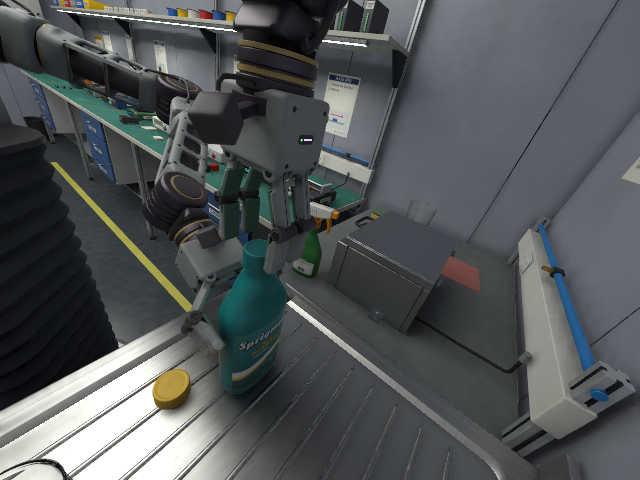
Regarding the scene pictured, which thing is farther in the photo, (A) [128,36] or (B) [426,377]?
(A) [128,36]

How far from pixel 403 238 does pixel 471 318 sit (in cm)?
32.3

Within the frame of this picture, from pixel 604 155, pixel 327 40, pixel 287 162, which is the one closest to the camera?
pixel 287 162

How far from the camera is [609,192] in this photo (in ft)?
2.17

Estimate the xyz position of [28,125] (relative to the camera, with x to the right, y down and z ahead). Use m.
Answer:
(-3.860, -1.516, 3.157)

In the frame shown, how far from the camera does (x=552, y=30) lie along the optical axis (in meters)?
0.82

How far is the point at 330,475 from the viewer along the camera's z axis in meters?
0.32

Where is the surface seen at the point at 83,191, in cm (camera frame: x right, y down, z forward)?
(-241.0, -49.4, 242.9)

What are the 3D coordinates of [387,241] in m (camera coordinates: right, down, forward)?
(0.177, 0.004, 0.625)

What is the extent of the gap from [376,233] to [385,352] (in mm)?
295

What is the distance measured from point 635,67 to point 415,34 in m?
0.73

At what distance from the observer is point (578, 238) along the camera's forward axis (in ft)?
2.24

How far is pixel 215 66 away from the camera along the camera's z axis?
1807 millimetres

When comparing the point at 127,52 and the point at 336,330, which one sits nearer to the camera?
the point at 336,330

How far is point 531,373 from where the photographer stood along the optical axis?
0.45 meters

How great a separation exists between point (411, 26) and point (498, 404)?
53.60 inches

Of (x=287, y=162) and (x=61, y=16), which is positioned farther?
(x=61, y=16)

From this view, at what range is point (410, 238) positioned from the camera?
669 mm

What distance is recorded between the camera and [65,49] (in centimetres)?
49.8

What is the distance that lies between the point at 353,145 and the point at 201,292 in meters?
1.29

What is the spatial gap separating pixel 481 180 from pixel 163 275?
2.03m

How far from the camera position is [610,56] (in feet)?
2.53

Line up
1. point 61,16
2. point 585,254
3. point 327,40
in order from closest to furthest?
point 585,254, point 327,40, point 61,16
